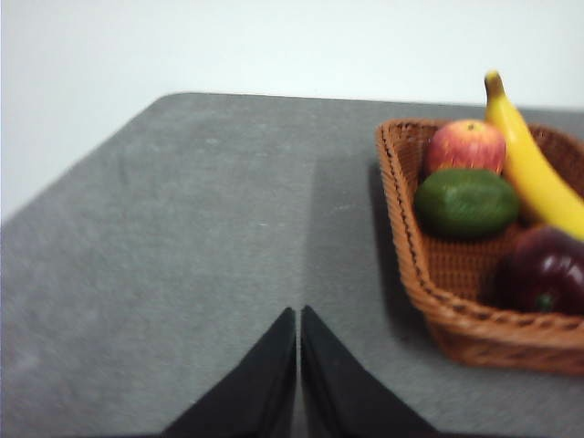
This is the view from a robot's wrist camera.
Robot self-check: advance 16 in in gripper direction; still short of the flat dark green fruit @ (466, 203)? No.
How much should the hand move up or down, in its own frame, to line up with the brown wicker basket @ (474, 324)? 4.7 cm down.
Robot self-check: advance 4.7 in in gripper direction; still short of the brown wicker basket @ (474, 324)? No.
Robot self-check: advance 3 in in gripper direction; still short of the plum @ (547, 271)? Yes.
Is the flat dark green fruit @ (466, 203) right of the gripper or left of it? Right.
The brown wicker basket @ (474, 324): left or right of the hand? Right.
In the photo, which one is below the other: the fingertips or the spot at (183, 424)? The spot at (183, 424).
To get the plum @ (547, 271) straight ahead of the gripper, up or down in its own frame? Down.
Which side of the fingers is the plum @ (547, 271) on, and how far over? 14.1 cm right.
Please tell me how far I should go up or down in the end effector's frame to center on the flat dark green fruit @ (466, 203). 2.8 cm down.
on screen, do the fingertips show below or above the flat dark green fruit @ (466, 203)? Below.
